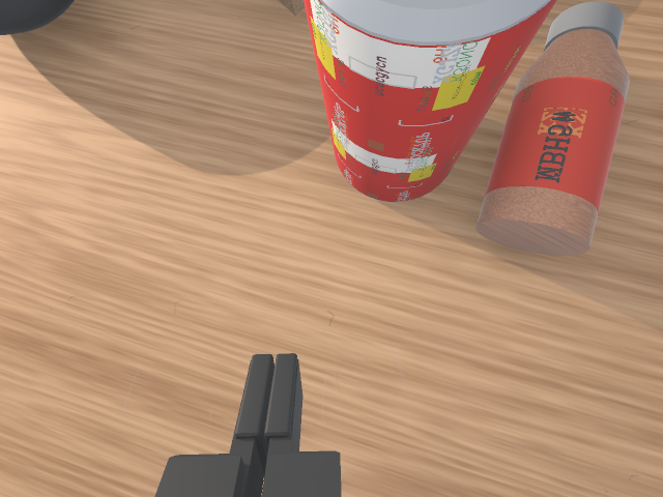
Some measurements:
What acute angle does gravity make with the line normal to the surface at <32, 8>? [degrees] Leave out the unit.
68

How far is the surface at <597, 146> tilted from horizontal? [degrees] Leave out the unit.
22

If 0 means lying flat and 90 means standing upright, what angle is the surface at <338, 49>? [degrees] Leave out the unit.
90

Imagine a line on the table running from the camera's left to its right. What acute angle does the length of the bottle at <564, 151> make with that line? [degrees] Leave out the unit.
71

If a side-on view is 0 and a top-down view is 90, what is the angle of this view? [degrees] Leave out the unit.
79

